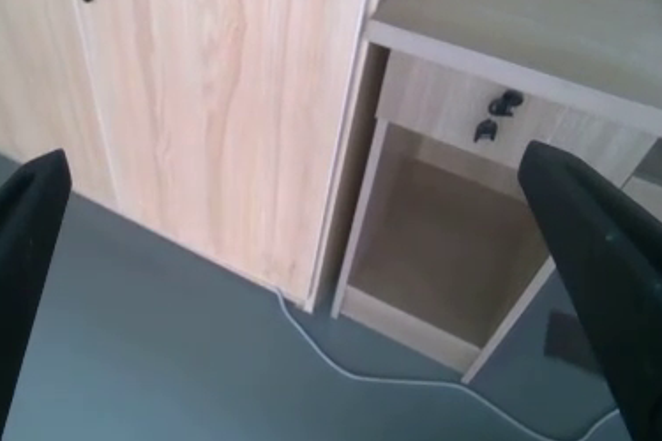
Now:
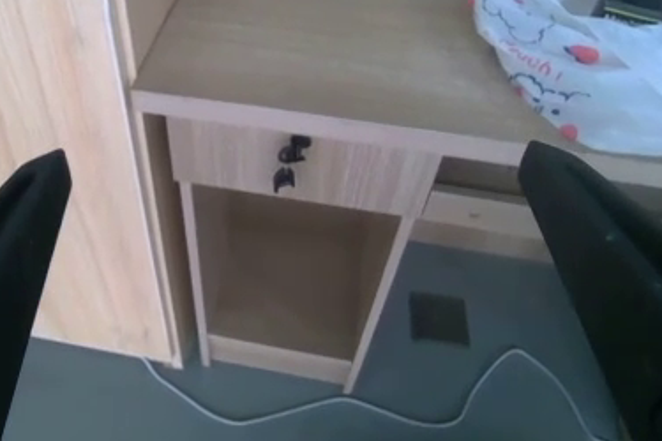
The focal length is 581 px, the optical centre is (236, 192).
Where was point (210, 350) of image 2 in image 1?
[343, 302]
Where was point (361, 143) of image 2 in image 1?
[572, 111]
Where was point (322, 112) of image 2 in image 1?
[545, 70]
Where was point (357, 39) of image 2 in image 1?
[589, 18]
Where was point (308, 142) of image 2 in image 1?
[519, 100]
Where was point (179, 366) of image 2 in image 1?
[309, 309]
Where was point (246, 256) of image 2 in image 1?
[397, 227]
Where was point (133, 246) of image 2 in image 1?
[314, 173]
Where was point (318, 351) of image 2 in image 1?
[449, 331]
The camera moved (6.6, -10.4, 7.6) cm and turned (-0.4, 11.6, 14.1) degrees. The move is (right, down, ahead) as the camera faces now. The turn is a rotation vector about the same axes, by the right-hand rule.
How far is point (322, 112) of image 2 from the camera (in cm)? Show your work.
In image 1: (545, 70)
Lens distortion: small
Corrected for the turn = (545, 70) rotated by (0.4, -11.6, -14.1) degrees = (373, 22)
Shift in y = 22 - 112 = -90 px
Pixels from centre = 22 - 192 = -170 px
Depth = (focal length × move down - pixels from centre × move ahead) / shift = (581 × (-10.4) - (-170) × 7.6) / (-90) = (-6042.4 - (-1292)) / (-90) = -4750.4 / (-90) = 52.8 cm
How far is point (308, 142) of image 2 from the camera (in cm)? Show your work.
In image 1: (519, 100)
Lens distortion: small
Corrected for the turn = (519, 100) rotated by (0.4, -11.6, -14.1) degrees = (358, 54)
Shift in y = 54 - 142 = -88 px
Pixels from centre = 54 - 192 = -138 px
Depth = (focal length × move down - pixels from centre × move ahead) / shift = (581 × (-10.4) - (-138) × 7.6) / (-88) = (-6042.4 - (-1048.8)) / (-88) = -4993.6 / (-88) = 56.7 cm
